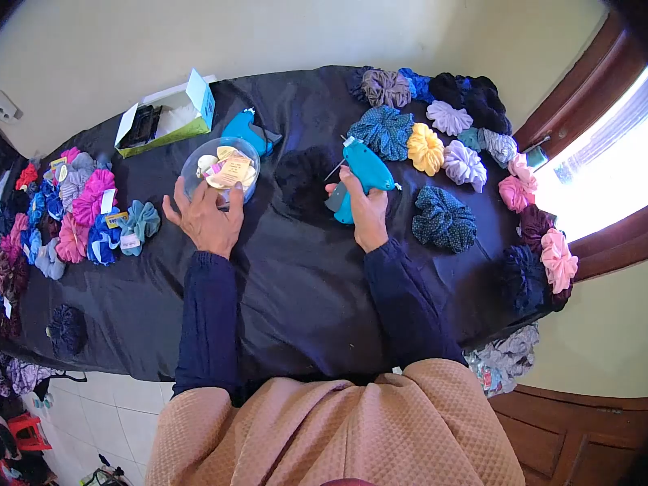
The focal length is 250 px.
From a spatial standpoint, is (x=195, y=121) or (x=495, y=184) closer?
(x=195, y=121)

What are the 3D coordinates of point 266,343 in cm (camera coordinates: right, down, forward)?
(-9.0, 15.9, 36.7)

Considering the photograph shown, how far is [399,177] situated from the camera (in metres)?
0.470

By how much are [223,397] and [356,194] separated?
1.166 ft

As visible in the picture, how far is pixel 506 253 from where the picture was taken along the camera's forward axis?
1.306 feet

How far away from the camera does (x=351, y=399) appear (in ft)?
0.925

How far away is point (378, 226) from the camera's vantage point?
14.42 inches

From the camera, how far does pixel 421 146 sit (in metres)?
0.459

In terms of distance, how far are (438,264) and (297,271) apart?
0.258 m

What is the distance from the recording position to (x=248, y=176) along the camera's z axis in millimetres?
422

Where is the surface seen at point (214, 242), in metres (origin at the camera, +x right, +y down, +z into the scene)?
(-0.167, -0.001, 0.355)

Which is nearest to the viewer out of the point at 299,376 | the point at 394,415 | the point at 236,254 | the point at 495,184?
the point at 394,415

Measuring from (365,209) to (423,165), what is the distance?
212mm

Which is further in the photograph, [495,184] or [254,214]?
[495,184]

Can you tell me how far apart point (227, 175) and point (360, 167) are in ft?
0.771

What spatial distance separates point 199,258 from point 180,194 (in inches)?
4.29

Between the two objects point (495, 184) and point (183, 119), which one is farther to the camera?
point (495, 184)

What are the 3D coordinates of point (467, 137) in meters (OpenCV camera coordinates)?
(0.359, -0.264, 0.507)

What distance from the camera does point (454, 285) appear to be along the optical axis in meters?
0.416

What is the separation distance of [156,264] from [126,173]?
10.38 inches

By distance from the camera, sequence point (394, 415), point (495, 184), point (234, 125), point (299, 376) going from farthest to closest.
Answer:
1. point (495, 184)
2. point (234, 125)
3. point (299, 376)
4. point (394, 415)

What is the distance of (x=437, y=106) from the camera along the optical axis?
523 millimetres

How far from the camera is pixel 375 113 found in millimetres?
482
